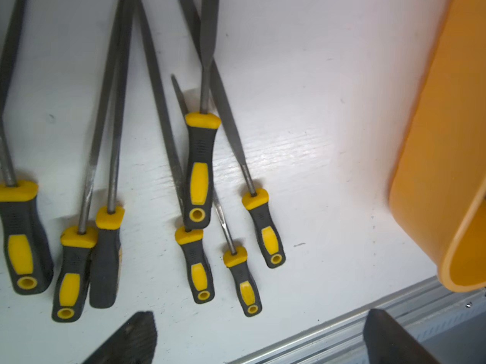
> Determine the lateral and vertical displacement of the end effector required to align it with the loose files at pixel [196, 173] in the gripper's frame.
A) left: 3.3 centimetres / down: 3.0 centimetres B) right: 3.3 centimetres / up: 3.0 centimetres C) left: 3.3 centimetres / up: 3.0 centimetres D) right: 3.3 centimetres / down: 3.0 centimetres
C
> Advance the TCP 10 centimetres along its approach direction: would it remain short of the loose files at pixel [196, 173]?
A) No B) Yes
A
